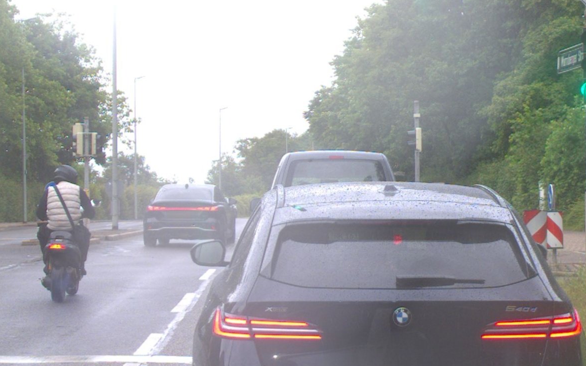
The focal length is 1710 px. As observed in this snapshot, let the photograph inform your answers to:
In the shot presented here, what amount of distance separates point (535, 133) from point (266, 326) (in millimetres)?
46650

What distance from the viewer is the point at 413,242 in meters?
7.23

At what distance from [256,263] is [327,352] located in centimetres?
49

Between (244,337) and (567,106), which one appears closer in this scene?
(244,337)

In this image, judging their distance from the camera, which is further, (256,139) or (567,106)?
(567,106)

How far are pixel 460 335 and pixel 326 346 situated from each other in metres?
0.57

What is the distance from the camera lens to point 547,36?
5840cm

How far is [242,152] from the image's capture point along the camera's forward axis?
286 inches

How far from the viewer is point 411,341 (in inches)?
283

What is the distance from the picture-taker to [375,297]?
23.7 feet

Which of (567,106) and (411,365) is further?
(567,106)

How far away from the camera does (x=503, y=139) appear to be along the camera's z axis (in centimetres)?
6258

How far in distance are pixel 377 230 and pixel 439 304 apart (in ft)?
1.34

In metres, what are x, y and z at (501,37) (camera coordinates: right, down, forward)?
(7.80, -5.43, 64.00)

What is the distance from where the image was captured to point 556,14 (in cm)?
5778

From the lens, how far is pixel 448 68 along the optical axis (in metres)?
63.0

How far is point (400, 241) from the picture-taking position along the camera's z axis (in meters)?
7.23

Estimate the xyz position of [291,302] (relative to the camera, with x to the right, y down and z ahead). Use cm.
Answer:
(-1, 51, 730)

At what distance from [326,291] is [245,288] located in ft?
1.13

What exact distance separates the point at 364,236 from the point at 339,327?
1.36ft

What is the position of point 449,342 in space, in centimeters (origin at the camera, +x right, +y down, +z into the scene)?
(66, 67, 725)
